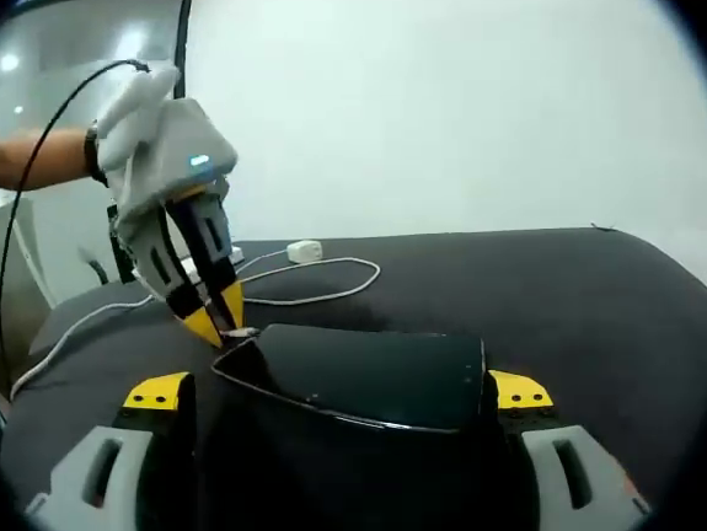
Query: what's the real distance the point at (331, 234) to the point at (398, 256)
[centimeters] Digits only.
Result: 28.8
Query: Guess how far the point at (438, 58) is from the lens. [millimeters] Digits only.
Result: 359
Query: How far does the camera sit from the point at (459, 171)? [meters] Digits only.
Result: 0.428
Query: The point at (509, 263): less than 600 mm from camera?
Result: yes
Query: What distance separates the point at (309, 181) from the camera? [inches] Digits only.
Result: 24.2
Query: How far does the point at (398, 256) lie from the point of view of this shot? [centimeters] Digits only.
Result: 37.5
